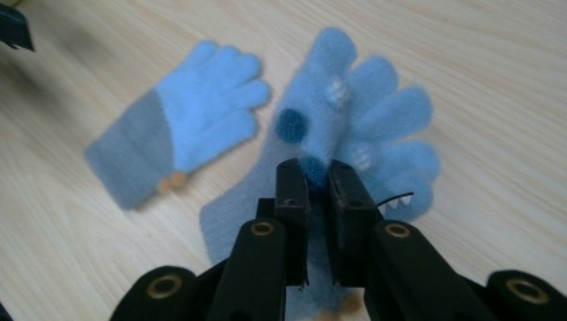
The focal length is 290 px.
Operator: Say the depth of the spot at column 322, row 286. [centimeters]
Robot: around 8.9 centimeters
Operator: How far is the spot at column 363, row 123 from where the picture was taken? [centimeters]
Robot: around 10.5 centimeters
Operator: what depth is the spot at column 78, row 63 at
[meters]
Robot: around 0.239 meters
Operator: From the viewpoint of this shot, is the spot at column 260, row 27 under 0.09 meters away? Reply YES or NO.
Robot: NO
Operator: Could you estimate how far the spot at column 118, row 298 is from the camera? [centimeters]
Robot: around 18.3 centimeters
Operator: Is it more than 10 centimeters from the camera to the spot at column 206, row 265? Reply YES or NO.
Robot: YES
